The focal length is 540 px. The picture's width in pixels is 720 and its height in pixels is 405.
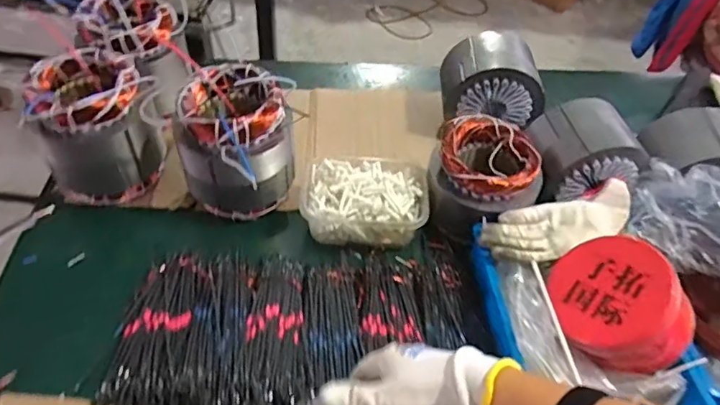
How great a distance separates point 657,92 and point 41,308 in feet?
3.714

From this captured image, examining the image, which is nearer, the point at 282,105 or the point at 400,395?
the point at 400,395

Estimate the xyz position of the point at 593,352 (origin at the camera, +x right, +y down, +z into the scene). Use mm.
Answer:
(261, 167, 603)

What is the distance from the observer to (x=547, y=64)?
8.976ft

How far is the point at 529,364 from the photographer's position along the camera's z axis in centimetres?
56.9

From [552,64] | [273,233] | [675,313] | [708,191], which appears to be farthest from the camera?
[552,64]

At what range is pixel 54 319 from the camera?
0.701 meters

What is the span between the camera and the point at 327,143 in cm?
93.7

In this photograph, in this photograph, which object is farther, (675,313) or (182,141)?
(182,141)

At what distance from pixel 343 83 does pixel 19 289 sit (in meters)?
0.619

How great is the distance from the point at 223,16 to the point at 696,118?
2.165m

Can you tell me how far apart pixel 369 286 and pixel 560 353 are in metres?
0.240

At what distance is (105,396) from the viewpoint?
0.600 m

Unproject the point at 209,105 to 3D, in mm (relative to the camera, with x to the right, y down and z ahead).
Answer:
(-208, -133, 748)

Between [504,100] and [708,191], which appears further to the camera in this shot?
[504,100]

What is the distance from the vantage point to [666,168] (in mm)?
722

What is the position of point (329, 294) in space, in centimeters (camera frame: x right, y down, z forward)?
(-3.8, 11.5, 67.8)

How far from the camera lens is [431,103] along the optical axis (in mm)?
982

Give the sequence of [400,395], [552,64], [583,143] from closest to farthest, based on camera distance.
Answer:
[400,395], [583,143], [552,64]

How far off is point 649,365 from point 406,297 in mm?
281

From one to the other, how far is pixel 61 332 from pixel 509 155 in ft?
2.093

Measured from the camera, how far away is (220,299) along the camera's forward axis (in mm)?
657

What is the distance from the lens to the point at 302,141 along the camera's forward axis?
3.025 feet
